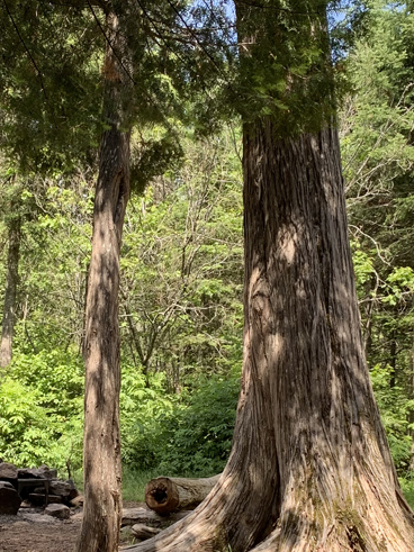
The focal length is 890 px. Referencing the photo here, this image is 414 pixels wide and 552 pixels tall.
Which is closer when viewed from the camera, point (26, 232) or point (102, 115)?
point (102, 115)

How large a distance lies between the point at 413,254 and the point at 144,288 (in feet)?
19.3

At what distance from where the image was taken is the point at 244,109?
16.8ft

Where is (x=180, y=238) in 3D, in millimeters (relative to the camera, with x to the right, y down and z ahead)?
(-535, -704, 17520)

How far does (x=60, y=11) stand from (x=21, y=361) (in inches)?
565

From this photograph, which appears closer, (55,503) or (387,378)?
(55,503)

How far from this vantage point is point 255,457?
746 centimetres

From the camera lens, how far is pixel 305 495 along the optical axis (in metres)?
6.81

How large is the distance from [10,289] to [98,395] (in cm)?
1440

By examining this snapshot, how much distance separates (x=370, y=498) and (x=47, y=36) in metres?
4.17

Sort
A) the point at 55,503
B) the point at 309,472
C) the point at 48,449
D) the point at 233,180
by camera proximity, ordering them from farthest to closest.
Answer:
the point at 233,180 > the point at 48,449 > the point at 55,503 > the point at 309,472

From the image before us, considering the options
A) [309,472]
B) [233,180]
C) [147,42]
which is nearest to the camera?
[147,42]

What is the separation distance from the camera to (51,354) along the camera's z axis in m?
19.5

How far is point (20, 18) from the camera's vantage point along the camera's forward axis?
15.9 ft

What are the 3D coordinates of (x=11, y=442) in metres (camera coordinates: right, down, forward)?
(-3.16, 2.69, 13.96)

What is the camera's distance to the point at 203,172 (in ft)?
57.4

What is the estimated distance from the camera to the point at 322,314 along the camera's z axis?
7.23 metres

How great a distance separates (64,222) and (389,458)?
11.3 metres

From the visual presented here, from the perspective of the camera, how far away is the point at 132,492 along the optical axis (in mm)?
11698

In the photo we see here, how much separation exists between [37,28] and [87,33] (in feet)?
0.88

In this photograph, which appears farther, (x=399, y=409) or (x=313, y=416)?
(x=399, y=409)

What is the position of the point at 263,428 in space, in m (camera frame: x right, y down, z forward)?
(0.48, 1.30, 7.48)

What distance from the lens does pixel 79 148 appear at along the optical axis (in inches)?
234
